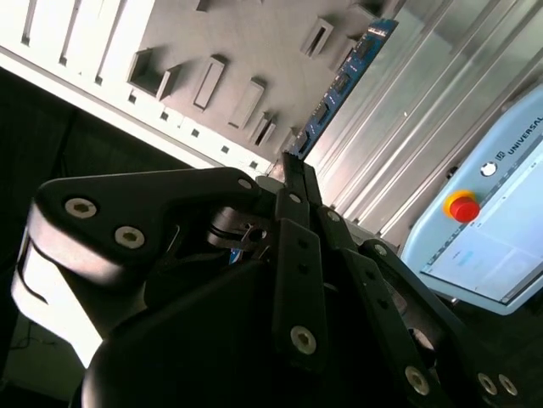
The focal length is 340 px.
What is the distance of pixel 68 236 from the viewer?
0.07m

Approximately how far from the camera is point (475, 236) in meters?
0.42

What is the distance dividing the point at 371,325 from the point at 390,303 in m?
0.01

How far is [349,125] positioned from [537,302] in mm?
1757

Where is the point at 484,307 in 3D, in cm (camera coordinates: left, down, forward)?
(-31.1, 15.4, 48.4)

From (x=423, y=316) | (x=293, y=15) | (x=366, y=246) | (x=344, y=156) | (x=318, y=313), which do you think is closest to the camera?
(x=318, y=313)

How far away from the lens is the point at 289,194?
0.13m

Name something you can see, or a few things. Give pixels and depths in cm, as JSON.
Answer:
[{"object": "ram", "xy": [343, 81], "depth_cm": 17.1}]

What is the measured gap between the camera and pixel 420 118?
15.21 inches

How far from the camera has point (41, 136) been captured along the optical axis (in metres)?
1.22

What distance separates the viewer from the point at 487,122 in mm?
388

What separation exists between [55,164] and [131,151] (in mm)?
310

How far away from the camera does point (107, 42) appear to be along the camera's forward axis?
13.92 inches

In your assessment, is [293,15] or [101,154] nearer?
[293,15]

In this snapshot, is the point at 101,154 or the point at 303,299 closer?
the point at 303,299

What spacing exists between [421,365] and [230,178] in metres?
0.08

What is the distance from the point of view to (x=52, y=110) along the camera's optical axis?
1169 millimetres

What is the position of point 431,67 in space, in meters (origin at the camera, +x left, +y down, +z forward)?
(-0.174, -0.144, 0.360)
